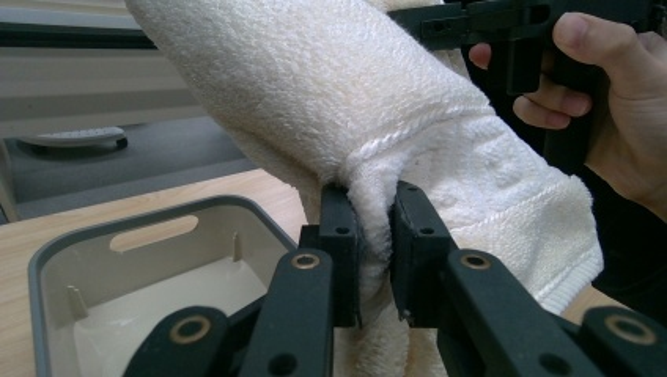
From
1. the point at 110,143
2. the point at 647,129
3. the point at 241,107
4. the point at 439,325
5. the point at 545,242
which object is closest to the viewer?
the point at 439,325

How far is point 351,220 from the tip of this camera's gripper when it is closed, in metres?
0.030

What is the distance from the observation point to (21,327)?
31.2cm

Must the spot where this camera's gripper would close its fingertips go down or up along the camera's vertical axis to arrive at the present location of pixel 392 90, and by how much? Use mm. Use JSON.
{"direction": "up", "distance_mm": 37}

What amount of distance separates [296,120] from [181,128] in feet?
7.265

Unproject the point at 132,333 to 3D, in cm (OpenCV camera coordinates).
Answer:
(-18.8, 13.6, 31.7)

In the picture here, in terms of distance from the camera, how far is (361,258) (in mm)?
93

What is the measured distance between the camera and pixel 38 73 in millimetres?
1081

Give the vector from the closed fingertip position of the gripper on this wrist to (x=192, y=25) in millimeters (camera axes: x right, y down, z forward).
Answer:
(-59, -65, 5)

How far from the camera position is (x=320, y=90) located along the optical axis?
97mm

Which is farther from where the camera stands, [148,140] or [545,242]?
[148,140]

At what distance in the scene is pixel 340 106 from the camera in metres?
0.097

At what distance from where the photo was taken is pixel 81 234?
302 mm

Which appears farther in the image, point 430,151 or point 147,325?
point 147,325

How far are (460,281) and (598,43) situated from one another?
0.158m

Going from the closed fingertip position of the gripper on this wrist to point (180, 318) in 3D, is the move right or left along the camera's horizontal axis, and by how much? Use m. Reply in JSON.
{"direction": "left", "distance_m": 0.036}

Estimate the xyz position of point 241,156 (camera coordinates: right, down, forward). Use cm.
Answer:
(-51.0, -18.0, 188.6)

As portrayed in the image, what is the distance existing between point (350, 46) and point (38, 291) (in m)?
0.286

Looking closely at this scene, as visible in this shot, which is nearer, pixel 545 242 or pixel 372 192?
pixel 372 192

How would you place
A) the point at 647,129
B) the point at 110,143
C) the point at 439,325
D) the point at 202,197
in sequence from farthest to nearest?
the point at 110,143
the point at 202,197
the point at 647,129
the point at 439,325

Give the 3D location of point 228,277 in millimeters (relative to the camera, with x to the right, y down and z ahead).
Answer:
(-121, 102, 393)

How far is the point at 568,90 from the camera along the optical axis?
192 mm

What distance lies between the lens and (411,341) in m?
0.095

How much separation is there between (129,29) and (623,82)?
53.13 inches

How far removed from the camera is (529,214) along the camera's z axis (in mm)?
120

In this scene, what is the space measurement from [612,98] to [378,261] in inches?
6.73
